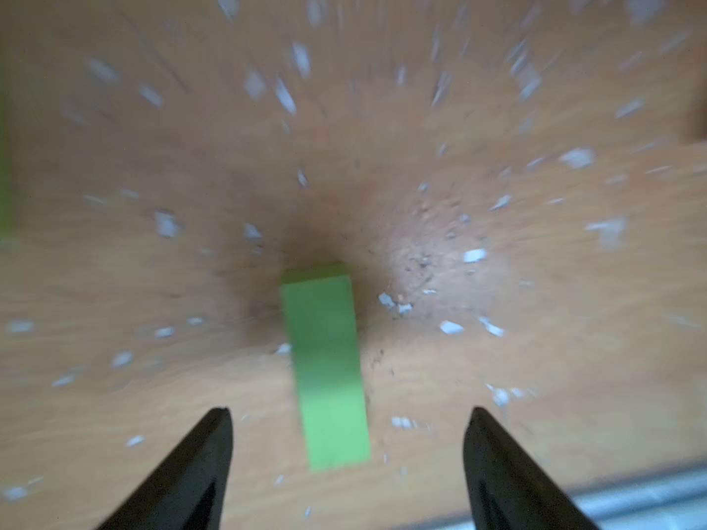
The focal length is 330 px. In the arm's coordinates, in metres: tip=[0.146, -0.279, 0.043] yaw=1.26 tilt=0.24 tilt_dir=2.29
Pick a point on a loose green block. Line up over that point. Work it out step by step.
Loose green block: at (326, 367)
Where the gripper would land: (332, 370)
Offset right in the image: about -0.003 m
Offset up in the image: about 0.001 m
Image right, in the arm's axes = (cos(yaw), sin(yaw)) = (cos(1.26), sin(1.26)) = (0.306, 0.952)
Image up, in the arm's axes = (-sin(yaw), cos(yaw)) = (-0.952, 0.306)
Move = offset right * image right + offset up * image up = -0.003 * (0.306, 0.952) + 0.001 * (-0.952, 0.306) = (-0.002, -0.003) m
New position = tip + move = (0.146, -0.279) + (-0.002, -0.003) = (0.144, -0.282) m
Distance to move = sqrt((-0.002)^2 + (-0.003)^2) = 0.004 m
Lined up to begin with (within 0.02 m)? 0.004 < 0.02, so yes
